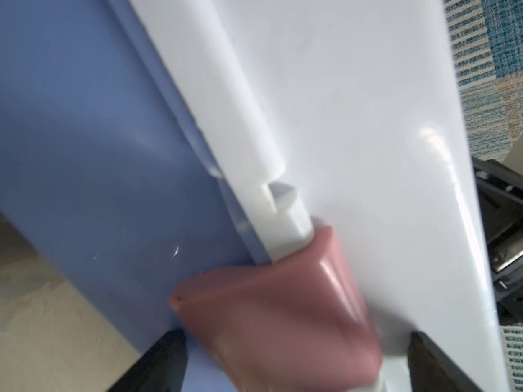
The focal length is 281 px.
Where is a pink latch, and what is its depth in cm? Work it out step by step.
Location: (278, 325)
Opposite edges: (214, 360), (361, 296)
Size in the image = sqrt((361 - 214)^2 + (360 - 296)^2) = 160 px
True size: about 4.8 cm
Distance = focal length * true size / size in the image = 281 * 4.8 / 160 = 8.4 cm
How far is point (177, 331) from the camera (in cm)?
9.0
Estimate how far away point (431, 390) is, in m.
0.079
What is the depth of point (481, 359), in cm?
9.9
